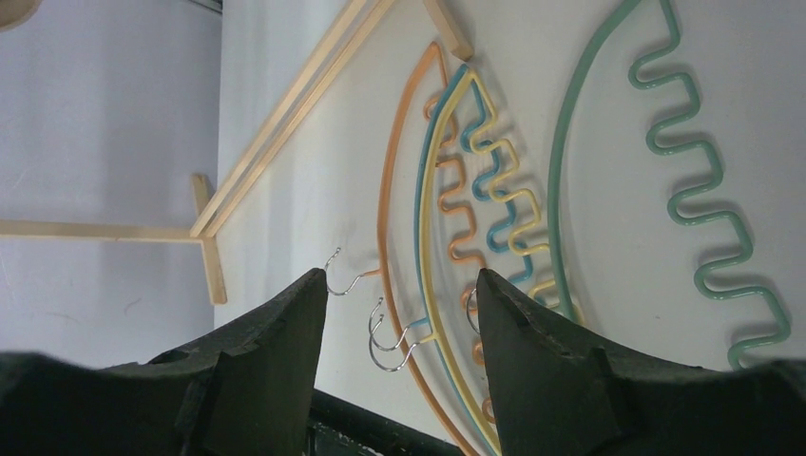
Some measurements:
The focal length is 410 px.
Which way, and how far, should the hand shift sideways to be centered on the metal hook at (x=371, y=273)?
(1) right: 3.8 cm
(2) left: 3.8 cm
2
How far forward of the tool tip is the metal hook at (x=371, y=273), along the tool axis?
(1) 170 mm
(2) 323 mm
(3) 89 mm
1
